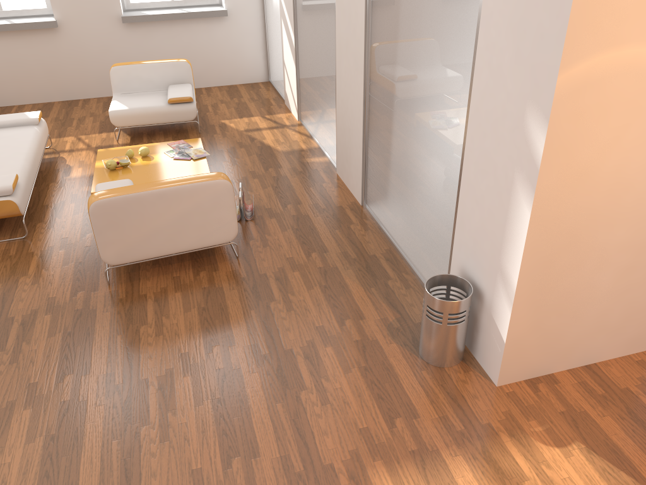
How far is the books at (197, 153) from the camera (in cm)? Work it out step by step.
Endpoints: (184, 150), (210, 154)
Real size ~ 25.1 cm
Apparent size = sqrt((210 - 184)**2 + (154 - 150)**2) = 26 px
Focal length ~ 560 px
Distance = focal length * real size / apparent size = 560 * 25.1 / 26 = 540.6 cm
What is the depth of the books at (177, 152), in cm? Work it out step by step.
Endpoints: (164, 152), (191, 158)
Real size ~ 26.3 cm
Apparent size = sqrt((191 - 164)**2 + (158 - 152)**2) = 28 px
Distance = focal length * real size / apparent size = 560 * 26.3 / 28 = 526.0 cm
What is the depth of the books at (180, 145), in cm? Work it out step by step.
Endpoints: (167, 143), (192, 147)
Real size ~ 25.4 cm
Apparent size = sqrt((192 - 167)**2 + (147 - 143)**2) = 25 px
Distance = focal length * real size / apparent size = 560 * 25.4 / 25 = 569.0 cm
